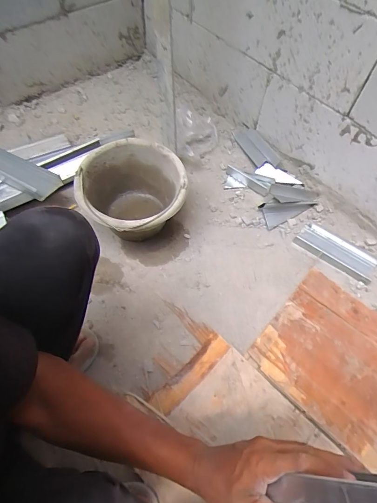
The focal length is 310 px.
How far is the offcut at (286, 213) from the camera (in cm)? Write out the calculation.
Edge pixels: (267, 229), (314, 205)
Actual span ~ 15.1 cm
Span in the image = sqrt((314 - 267)**2 + (229 - 205)**2) = 53 px
Depth = focal length * actual span / span in the image = 310 * 15.1 / 53 = 88.3 cm
